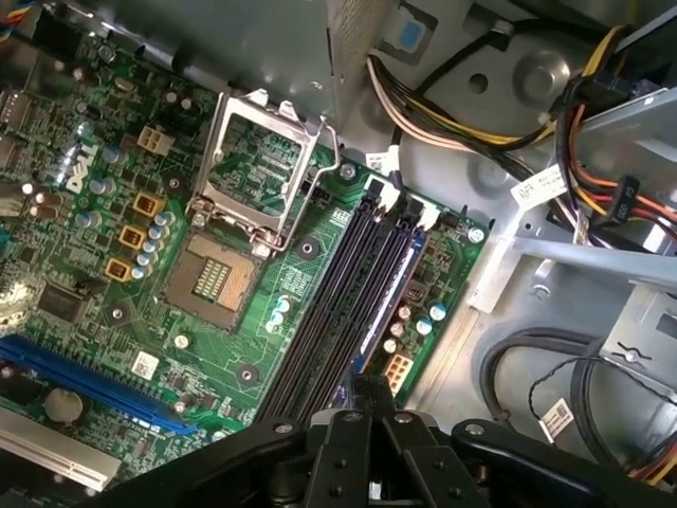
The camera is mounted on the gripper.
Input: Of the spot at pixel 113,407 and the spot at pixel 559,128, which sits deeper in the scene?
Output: the spot at pixel 113,407
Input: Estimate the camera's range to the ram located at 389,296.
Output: around 7.7 inches
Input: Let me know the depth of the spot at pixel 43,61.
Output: around 7.5 inches
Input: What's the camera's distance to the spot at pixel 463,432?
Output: around 4.2 inches
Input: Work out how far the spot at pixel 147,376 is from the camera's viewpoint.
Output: around 8.7 inches
